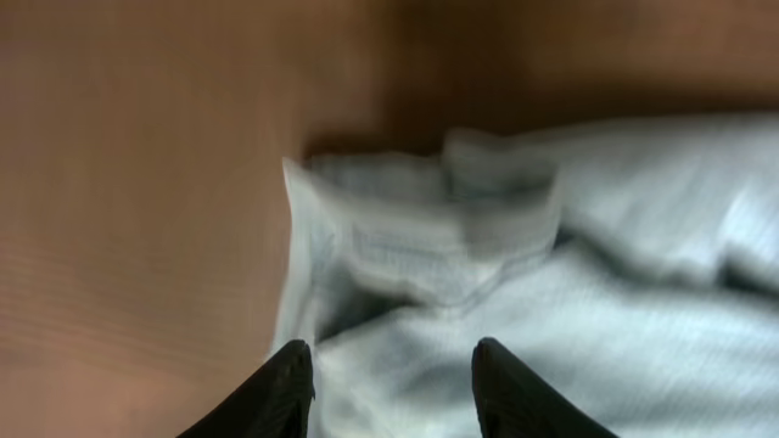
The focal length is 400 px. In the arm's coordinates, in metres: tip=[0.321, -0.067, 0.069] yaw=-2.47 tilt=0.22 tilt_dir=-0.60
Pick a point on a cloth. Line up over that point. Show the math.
Cloth: pixel (431, 268)
Going straight down, the gripper lands at: (402, 254)
Gap right in the image ≈ 0.013 m
Gap up in the image ≈ -0.006 m
Image right, in the arm's axes = (cos(yaw), sin(yaw)) = (cos(-2.47), sin(-2.47)) = (-0.783, -0.622)
Image up, in the arm's axes = (-sin(yaw), cos(yaw)) = (0.622, -0.783)
Move = gap right × image right + gap up × image up = 0.013 × (-0.783, -0.622) + (-0.006) × (0.622, -0.783) = (-0.014, -0.003) m
Target = tip + move = (0.321, -0.067) + (-0.014, -0.003) = (0.307, -0.070) m
Distance to move = √((-0.014)² + (-0.003)²) = 0.014 m
Already lined up (within 0.02 m)? 0.014 < 0.02, so yes
